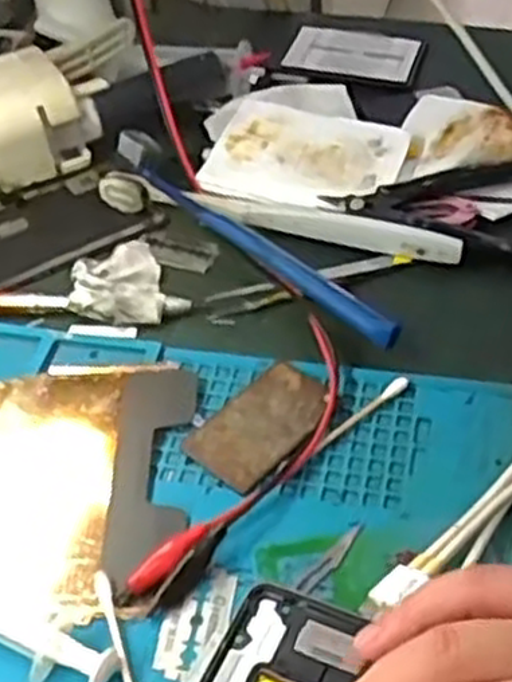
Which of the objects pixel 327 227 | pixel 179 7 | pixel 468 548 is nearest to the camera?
pixel 468 548

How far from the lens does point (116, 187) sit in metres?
0.486

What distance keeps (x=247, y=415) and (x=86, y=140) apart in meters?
0.207

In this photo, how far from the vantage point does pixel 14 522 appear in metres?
0.356

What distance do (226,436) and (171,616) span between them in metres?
0.078

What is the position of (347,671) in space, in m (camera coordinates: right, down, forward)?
(0.030, 0.107, 0.304)

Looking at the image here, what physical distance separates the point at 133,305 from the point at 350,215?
4.47 inches

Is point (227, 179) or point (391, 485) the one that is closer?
point (391, 485)

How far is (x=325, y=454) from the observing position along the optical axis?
0.375 meters

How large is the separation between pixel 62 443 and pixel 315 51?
0.328m

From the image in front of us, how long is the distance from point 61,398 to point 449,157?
9.47 inches

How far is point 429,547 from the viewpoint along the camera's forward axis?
1.092 ft

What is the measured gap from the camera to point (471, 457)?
0.369 metres

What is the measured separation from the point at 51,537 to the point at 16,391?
7.4cm

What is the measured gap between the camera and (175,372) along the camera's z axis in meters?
0.405

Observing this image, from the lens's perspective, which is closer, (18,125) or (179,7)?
(18,125)

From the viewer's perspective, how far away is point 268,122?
0.528 meters

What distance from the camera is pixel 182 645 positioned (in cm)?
32.3

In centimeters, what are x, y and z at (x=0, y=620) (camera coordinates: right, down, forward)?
(-8.4, 9.3, 32.0)

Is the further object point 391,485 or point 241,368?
point 241,368

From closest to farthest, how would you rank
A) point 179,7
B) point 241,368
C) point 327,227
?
point 241,368 < point 327,227 < point 179,7

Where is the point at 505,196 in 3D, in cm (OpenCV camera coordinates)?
(12.9, -7.5, 48.3)

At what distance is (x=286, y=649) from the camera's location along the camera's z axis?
312 mm
